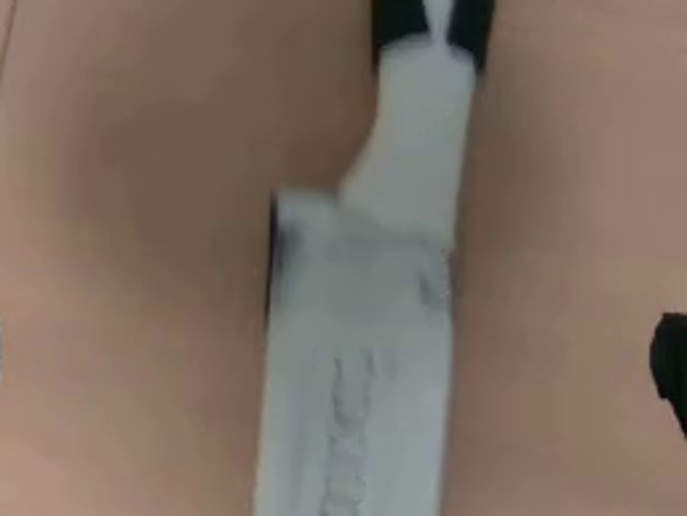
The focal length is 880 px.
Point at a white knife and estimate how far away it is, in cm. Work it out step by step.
Position in the image: (362, 316)
Edges: (267, 336), (451, 355)
Size in pixels = √((451 − 267)² + (355 − 336)²) = 185 px
Physical size ≈ 4.6 cm
Distance from the camera = focal length × physical size ÷ size in pixels = 880 × 4.6 ÷ 185 = 21.9 cm
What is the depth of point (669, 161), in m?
0.238
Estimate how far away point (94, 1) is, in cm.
24.7
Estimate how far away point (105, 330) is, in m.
0.233
